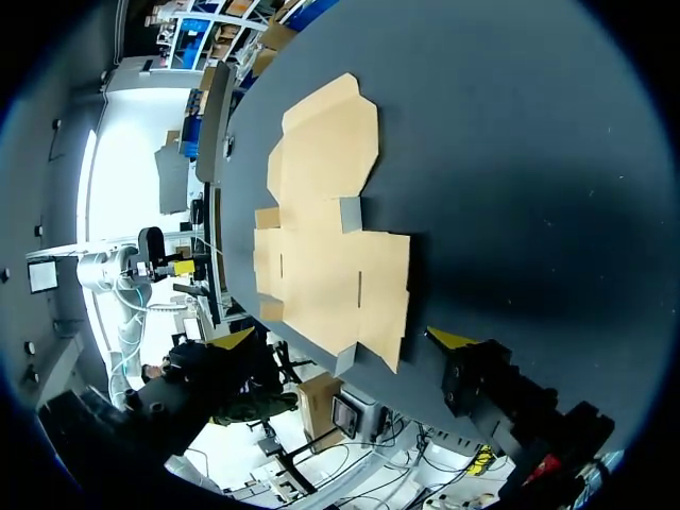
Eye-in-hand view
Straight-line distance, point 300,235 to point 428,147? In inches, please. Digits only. 9.2
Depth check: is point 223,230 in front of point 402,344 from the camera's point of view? No
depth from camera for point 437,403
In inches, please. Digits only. 7.4
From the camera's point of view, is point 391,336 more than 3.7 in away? Yes
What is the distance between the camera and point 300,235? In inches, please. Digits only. 13.7
